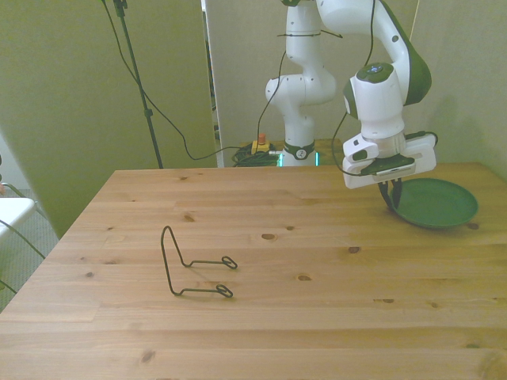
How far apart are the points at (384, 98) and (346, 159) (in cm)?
14.5
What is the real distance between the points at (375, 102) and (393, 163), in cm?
16.3
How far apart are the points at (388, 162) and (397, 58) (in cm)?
23.0
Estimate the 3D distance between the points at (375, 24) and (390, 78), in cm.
21.9
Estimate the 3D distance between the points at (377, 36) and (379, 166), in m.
0.313
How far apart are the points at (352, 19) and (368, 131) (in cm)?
27.9
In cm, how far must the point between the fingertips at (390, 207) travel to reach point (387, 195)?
4.9
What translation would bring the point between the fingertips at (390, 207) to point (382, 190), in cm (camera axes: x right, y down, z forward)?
-3.7, -4.1, -3.8
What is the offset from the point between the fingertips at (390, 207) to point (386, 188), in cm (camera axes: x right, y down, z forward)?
-2.9, -4.5, -4.1
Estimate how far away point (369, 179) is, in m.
0.703
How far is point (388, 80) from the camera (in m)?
0.562
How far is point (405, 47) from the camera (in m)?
0.660
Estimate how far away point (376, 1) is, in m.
0.687
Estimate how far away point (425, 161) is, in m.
0.666
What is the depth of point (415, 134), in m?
0.649
